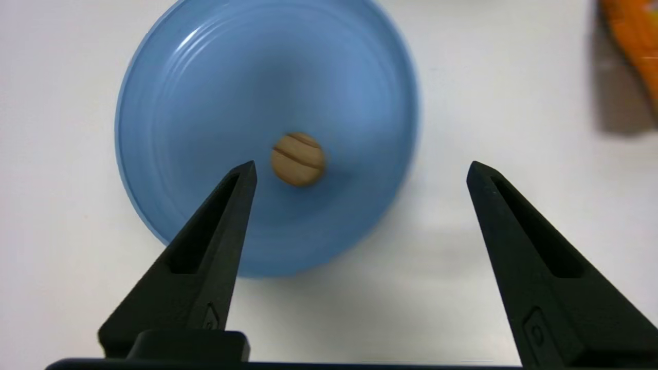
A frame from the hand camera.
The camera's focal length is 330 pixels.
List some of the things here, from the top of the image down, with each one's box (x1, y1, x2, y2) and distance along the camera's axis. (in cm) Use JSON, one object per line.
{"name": "blue plate", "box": [115, 0, 418, 277], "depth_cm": 24.8}
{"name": "round brown cookie", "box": [271, 133, 325, 187], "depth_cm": 20.7}

